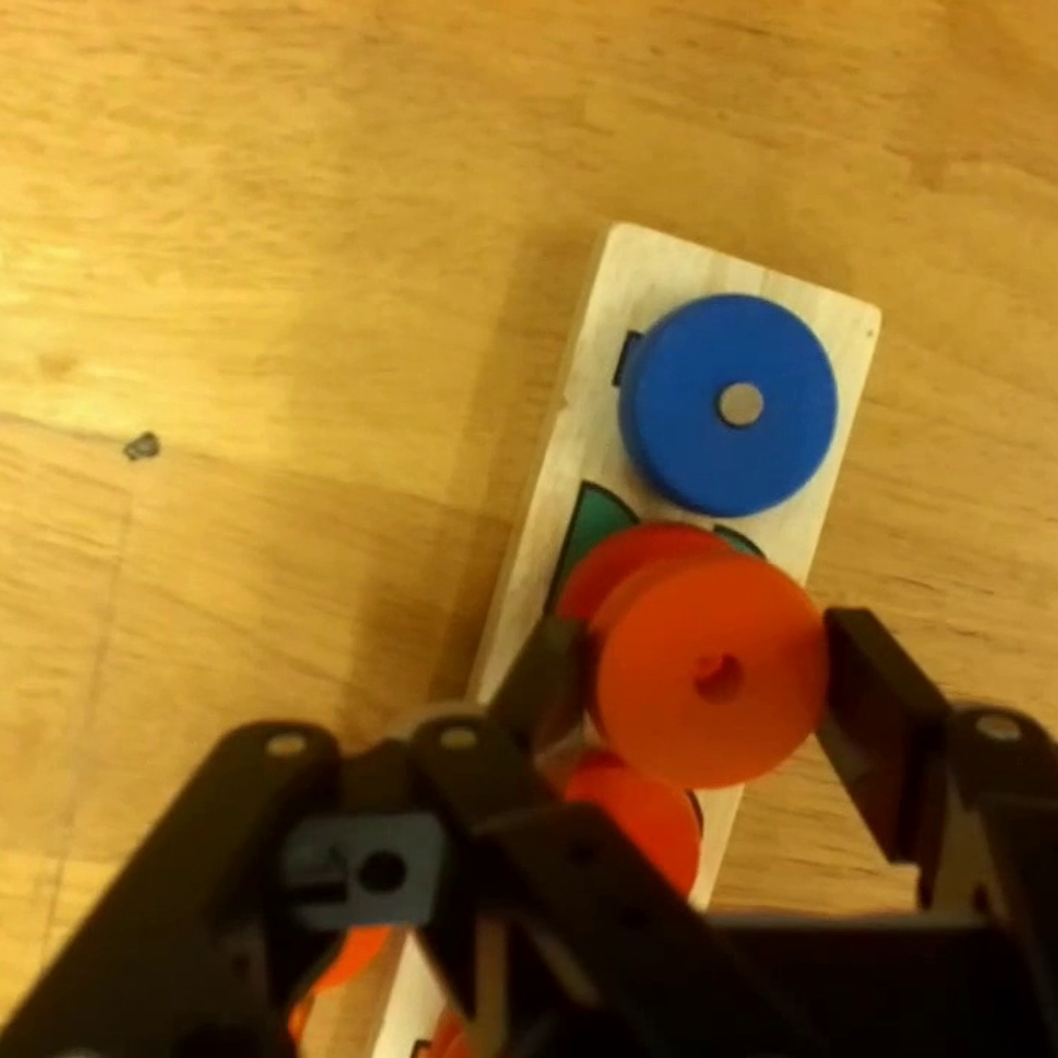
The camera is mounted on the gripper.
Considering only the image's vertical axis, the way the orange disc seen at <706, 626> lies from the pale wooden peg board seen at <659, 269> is down.
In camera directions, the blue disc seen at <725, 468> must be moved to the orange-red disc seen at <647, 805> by 1.3 cm to the left, 5.7 cm down and 0.2 cm forward.
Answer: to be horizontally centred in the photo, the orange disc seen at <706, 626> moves left.
